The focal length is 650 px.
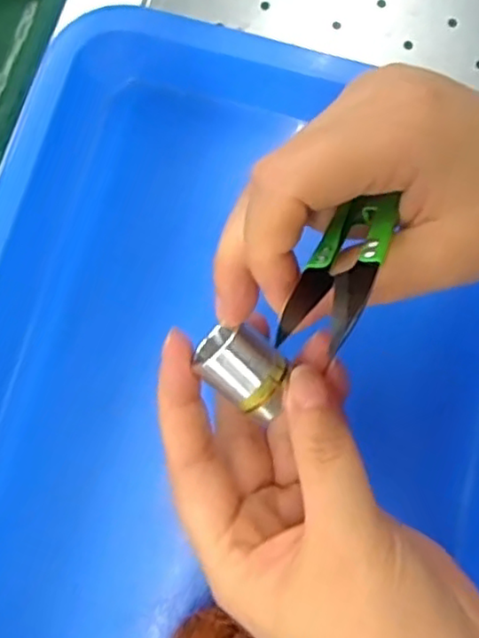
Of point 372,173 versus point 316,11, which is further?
point 316,11

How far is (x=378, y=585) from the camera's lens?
0.183 metres

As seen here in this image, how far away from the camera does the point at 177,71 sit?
31.3cm

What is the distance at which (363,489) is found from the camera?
191mm

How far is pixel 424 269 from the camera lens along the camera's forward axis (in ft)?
0.607

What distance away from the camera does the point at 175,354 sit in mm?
214

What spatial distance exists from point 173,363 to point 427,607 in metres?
0.103

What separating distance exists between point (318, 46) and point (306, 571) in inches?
10.27

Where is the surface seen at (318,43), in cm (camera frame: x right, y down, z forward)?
(4.2, -14.5, 33.4)

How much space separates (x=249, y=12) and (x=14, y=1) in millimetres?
128

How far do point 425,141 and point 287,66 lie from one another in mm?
155

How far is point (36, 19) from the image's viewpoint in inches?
13.56

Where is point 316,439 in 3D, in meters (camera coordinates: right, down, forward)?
(0.024, 0.036, 0.197)

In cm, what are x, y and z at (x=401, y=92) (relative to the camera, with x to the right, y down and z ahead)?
(4.2, -5.9, 16.3)

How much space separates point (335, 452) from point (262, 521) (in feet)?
0.124

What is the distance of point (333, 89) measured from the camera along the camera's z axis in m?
0.302

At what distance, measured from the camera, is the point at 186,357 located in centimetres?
21.5

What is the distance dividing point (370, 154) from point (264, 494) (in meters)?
0.120

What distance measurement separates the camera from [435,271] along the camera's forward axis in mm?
185
